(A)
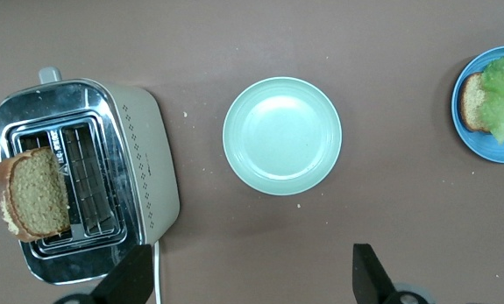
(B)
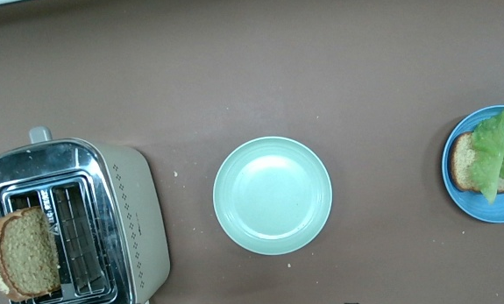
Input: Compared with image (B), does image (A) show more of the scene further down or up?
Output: Down.
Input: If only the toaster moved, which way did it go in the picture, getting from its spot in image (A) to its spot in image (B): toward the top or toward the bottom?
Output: Toward the bottom.
